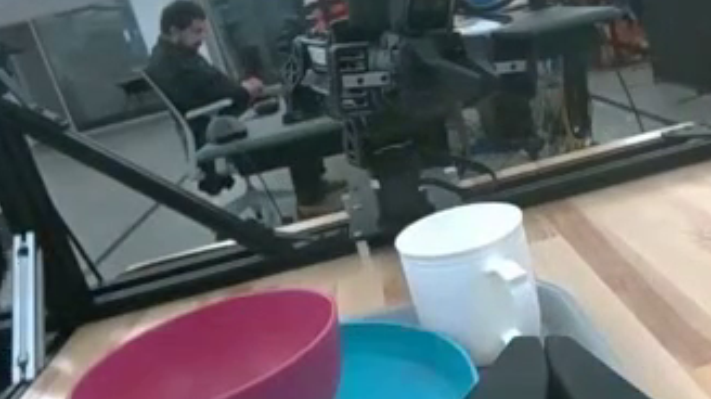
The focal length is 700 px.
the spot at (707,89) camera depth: 4257mm
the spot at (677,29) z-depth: 4322mm
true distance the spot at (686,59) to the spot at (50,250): 4432mm
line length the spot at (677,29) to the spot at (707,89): 438mm
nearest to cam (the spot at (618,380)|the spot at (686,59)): the spot at (618,380)
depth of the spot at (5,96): 739mm
